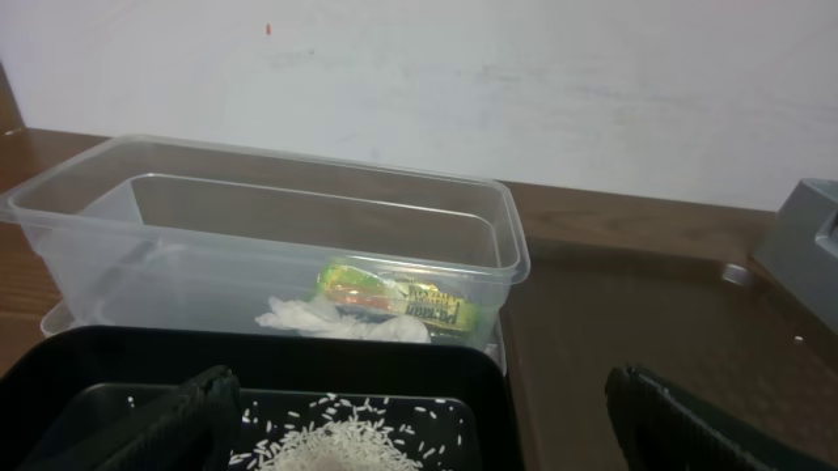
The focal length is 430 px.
side offset from the fingertips to the black tray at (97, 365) = Left: 20.1cm.
jaw tips to the black tray forward along the gripper's axis = 12.8cm.
